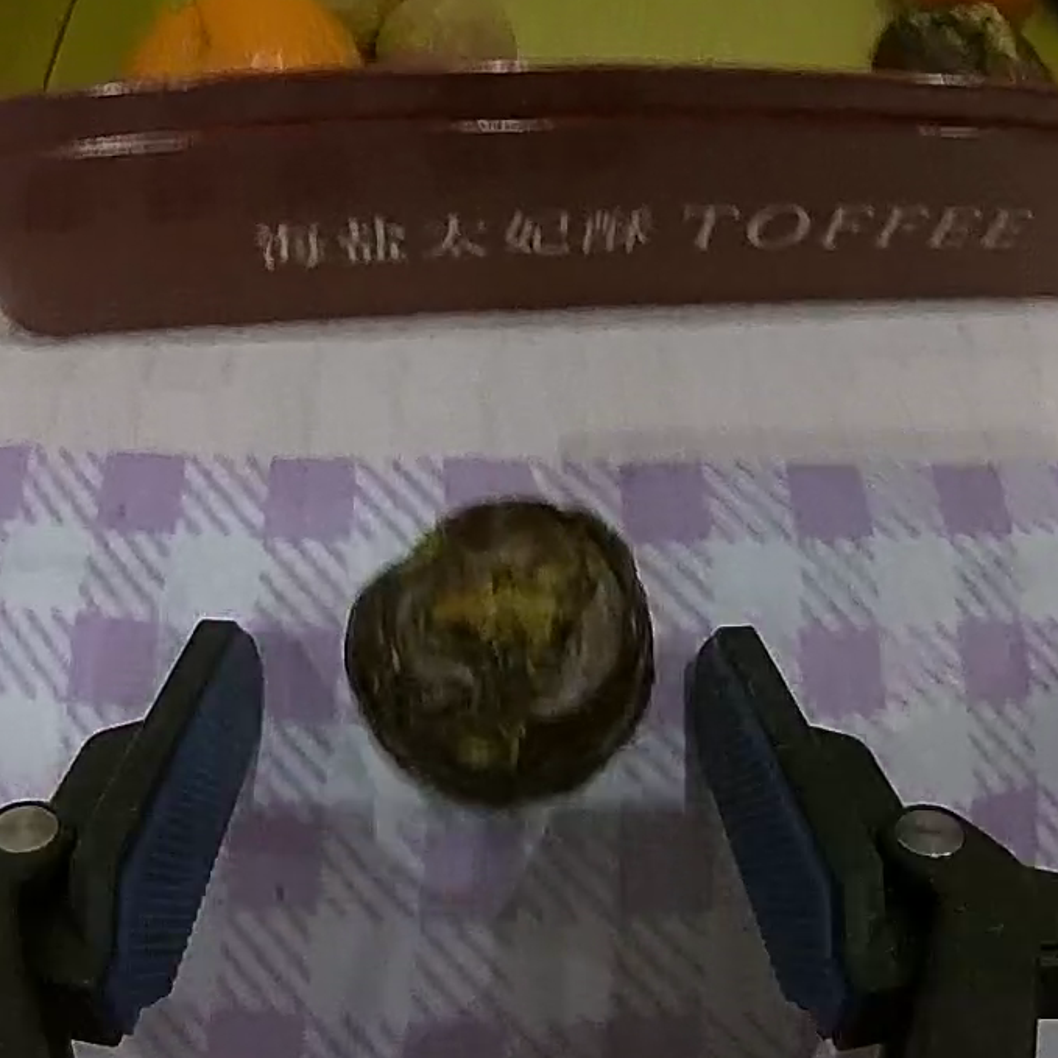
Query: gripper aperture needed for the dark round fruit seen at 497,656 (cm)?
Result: 3.5 centimetres
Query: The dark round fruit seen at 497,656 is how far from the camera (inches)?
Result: 4.0 inches
